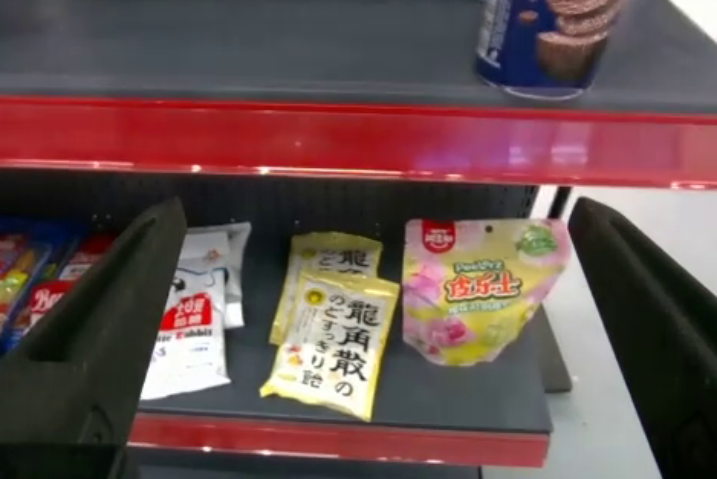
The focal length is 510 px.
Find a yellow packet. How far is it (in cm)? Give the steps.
Position in the image: (329, 354)
Edges: (287, 329), (382, 352)
Span in pixels = sqrt((382 - 287)^2 + (352 - 329)^2) = 98 px
Actual span ≈ 12.2 cm
Distance from the camera = focal length * actual span / span in pixels = 510 * 12.2 / 98 = 63.5 cm
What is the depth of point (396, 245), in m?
0.757
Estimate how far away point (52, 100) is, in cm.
27.6
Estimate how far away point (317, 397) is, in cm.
58.5
